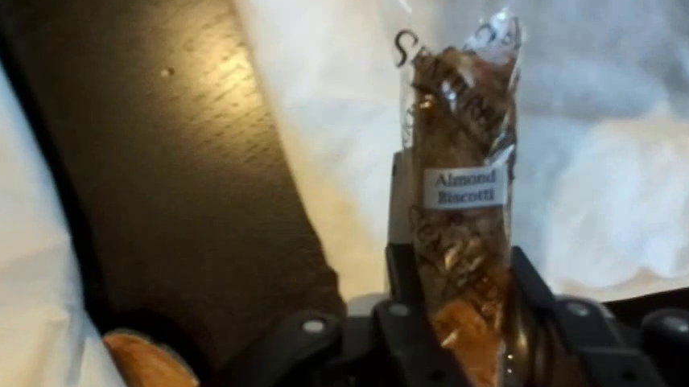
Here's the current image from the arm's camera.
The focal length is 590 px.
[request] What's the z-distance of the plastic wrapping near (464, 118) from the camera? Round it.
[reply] Looks like 14 centimeters.
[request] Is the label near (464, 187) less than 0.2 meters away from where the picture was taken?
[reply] yes
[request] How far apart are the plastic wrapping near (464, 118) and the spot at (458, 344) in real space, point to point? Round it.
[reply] I get 6 centimeters.
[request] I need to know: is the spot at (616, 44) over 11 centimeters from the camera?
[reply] yes
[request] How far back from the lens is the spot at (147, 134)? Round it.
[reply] Maybe 25 centimeters.
